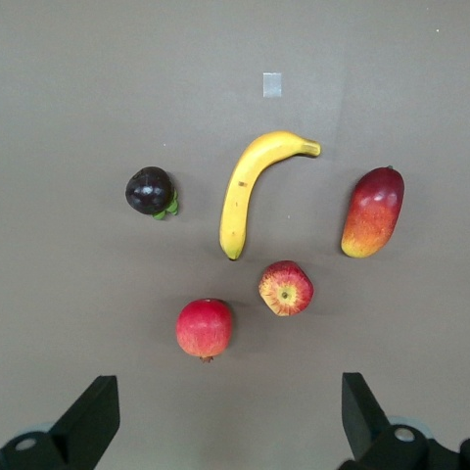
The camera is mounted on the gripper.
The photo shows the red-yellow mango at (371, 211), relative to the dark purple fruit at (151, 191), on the right.
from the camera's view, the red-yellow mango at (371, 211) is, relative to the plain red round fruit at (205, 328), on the right.
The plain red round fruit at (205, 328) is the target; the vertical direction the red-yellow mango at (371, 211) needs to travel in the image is down.
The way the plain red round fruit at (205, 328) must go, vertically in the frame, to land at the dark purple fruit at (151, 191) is up.
